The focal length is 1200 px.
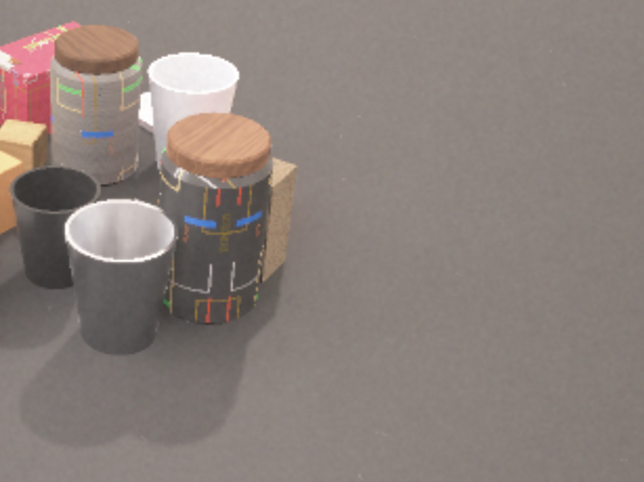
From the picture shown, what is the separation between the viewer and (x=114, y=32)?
106.4 centimetres

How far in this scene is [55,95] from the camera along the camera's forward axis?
3.432 feet

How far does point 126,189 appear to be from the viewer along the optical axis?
3.573 feet

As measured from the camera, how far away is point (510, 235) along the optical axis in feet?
3.597

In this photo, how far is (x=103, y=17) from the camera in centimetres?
140.1

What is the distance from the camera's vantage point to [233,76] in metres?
1.096
